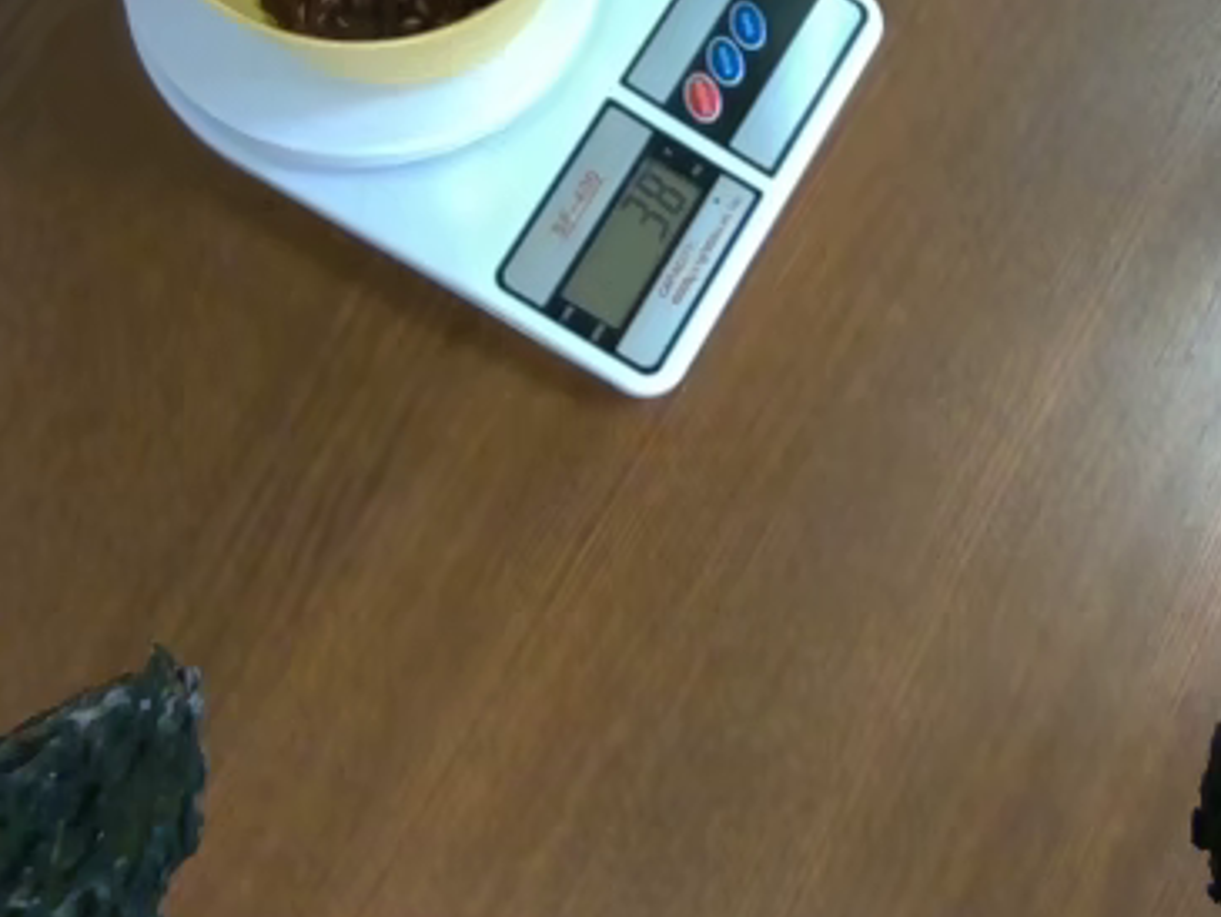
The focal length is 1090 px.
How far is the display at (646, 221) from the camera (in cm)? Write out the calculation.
Physical size ≈ 5.2 cm
Edge pixels: (589, 313), (677, 171)
Apparent size = √((677 − 589)² + (313 − 171)²) = 167 px
Distance = focal length × physical size ÷ apparent size = 1090 × 5.2 ÷ 167 = 33.9 cm
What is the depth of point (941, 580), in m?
0.332
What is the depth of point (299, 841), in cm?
30.3
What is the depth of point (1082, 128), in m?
0.367
